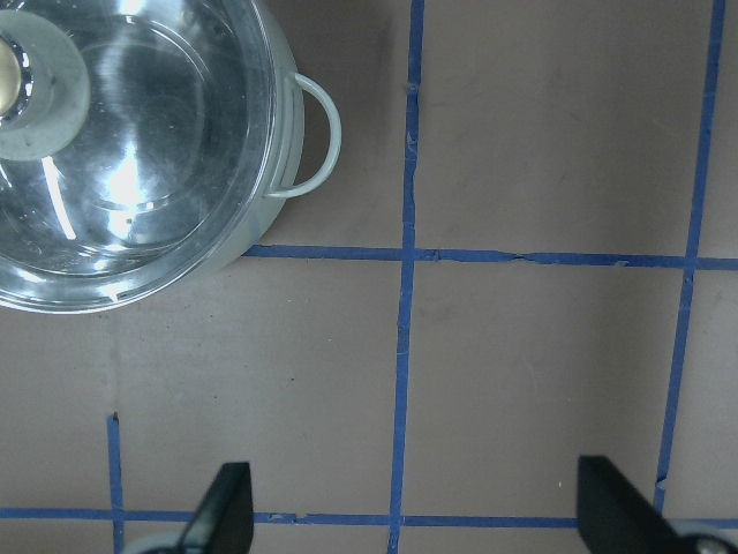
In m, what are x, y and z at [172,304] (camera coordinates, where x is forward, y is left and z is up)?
(0.439, 0.163, -0.022)

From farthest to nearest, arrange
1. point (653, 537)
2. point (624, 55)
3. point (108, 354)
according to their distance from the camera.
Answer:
point (108, 354), point (624, 55), point (653, 537)

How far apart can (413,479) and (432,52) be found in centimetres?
35.4

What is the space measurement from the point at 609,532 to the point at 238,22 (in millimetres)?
286

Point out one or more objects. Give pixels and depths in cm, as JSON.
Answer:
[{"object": "lid", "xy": [138, 150], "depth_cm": 35.6}]

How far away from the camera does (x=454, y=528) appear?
476mm

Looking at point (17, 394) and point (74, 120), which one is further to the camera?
point (17, 394)

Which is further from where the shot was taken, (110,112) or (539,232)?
(539,232)

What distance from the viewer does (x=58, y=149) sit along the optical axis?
259mm

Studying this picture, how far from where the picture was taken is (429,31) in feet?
1.345

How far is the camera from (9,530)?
0.468m

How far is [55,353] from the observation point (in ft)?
1.456

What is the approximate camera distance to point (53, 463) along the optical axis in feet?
1.506

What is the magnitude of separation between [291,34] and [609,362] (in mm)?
371

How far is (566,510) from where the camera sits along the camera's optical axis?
18.71 inches

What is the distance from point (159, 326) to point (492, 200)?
0.291m

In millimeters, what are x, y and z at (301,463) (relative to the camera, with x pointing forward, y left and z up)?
(463, 60, -161)

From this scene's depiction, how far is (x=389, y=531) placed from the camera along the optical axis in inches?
18.70
